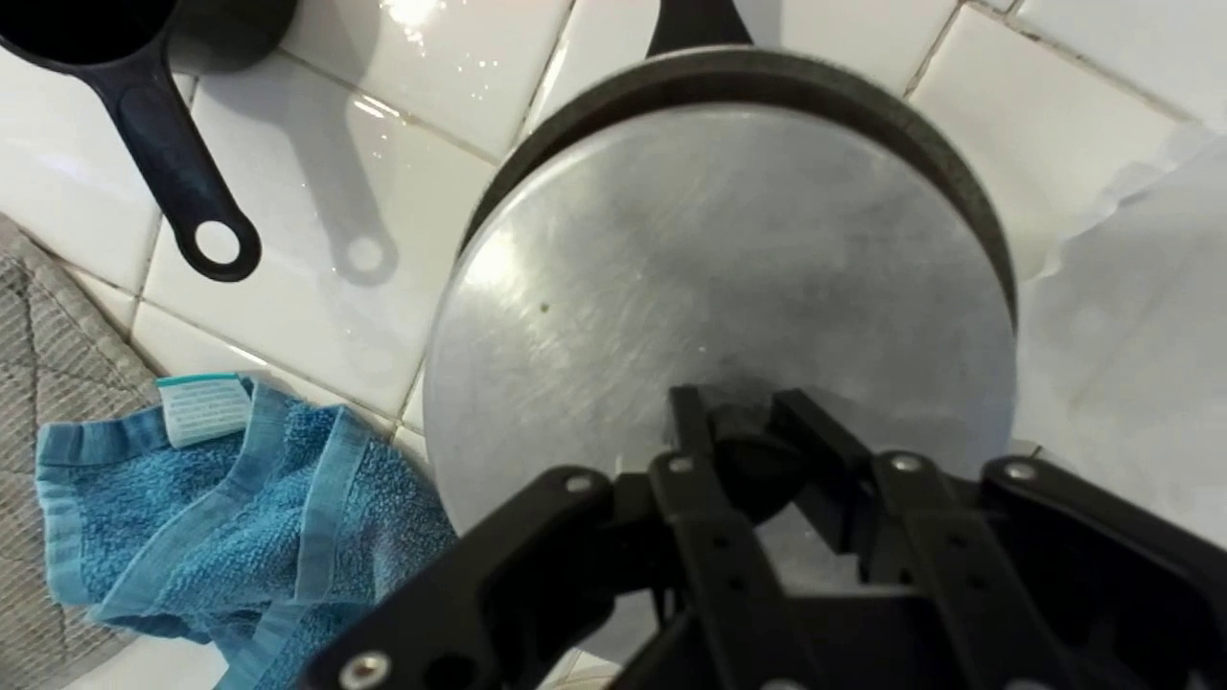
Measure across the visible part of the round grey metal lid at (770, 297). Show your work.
Real size: about 13.0 cm
Opposite edges: (432, 334), (993, 273)
Size in the image = sqrt((993 - 432)^2 + (334 - 273)^2) = 564 px
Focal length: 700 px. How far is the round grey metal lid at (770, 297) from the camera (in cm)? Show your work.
Distance from the camera = focal length * real size / size in the image = 700 * 13.0 / 564 = 16.1 cm
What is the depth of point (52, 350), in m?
0.277
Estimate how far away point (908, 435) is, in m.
0.165
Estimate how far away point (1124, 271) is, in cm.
23.6
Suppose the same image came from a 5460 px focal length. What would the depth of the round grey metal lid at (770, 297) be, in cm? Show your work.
Distance from the camera = focal length * real size / size in the image = 5460 * 13.0 / 564 = 125.9 cm
